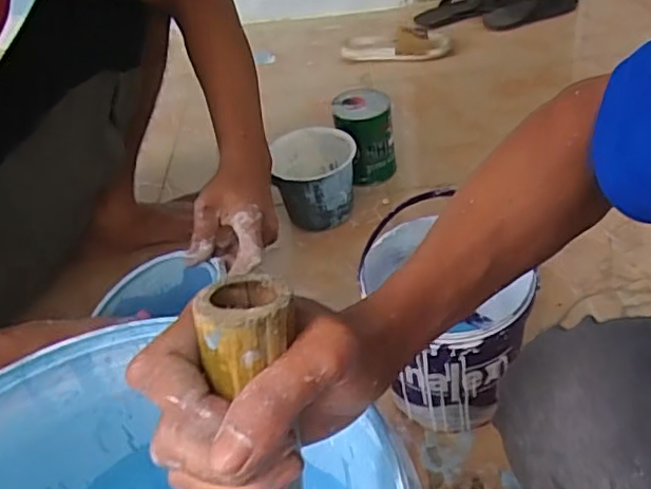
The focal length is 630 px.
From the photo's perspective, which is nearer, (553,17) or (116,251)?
(116,251)

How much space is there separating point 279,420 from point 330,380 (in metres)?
0.025

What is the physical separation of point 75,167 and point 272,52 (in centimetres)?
77.4

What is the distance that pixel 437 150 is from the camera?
1.163 m

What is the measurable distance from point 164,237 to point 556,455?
837 millimetres

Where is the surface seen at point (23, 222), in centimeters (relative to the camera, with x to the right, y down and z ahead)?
(-36.8, -3.0, 84.9)

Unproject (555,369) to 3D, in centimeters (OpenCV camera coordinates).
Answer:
(12.9, 7.0, 34.4)

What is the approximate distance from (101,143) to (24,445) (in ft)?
1.681

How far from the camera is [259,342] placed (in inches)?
9.49

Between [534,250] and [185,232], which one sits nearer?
[534,250]

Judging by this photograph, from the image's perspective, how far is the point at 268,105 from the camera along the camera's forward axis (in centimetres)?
131.8

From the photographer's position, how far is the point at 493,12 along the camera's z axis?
1569 millimetres

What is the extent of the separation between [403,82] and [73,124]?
76.8cm

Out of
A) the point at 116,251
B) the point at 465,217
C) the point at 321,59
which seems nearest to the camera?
the point at 465,217

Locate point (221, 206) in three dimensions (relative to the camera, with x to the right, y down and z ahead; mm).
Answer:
(-103, -40, 665)

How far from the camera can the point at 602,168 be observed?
33.9 cm

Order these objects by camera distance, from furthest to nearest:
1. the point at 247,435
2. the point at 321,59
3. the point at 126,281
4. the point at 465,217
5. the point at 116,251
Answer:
the point at 321,59 > the point at 116,251 > the point at 126,281 > the point at 465,217 > the point at 247,435

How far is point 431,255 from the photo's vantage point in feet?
1.114

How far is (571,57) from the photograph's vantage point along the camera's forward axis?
4.764ft

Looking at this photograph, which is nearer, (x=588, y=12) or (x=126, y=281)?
(x=126, y=281)

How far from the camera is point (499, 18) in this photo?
155.4cm

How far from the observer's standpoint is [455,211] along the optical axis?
0.365m

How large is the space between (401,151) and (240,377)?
960mm
